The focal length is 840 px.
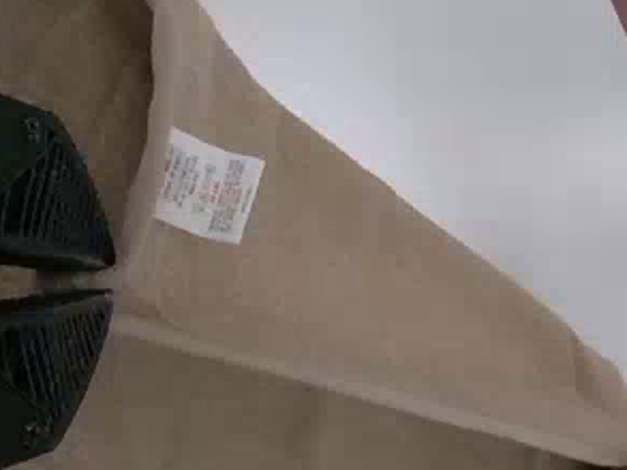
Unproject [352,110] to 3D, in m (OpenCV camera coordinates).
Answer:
(0.020, -0.062, 0.420)

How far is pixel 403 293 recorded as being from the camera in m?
0.41

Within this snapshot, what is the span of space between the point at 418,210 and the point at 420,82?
73 millimetres

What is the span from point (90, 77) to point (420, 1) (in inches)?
9.80

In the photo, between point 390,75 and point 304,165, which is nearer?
point 304,165

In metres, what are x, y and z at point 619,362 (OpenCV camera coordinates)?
(0.246, 0.103, 0.652)

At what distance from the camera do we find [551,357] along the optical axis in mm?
507

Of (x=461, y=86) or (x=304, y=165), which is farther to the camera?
(x=461, y=86)

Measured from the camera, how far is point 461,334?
1.458 ft

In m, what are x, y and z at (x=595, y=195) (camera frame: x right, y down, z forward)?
(0.223, -0.031, 0.648)

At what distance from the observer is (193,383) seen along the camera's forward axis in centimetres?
31.9

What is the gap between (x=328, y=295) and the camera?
0.37 m

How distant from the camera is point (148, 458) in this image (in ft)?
0.99

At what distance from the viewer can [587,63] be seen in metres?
0.66

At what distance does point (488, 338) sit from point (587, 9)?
335mm

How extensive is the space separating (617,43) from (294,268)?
1.567ft

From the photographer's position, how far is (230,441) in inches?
12.98

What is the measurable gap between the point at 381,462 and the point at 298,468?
61 mm

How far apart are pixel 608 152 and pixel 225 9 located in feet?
1.38

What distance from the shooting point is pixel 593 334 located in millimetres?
620
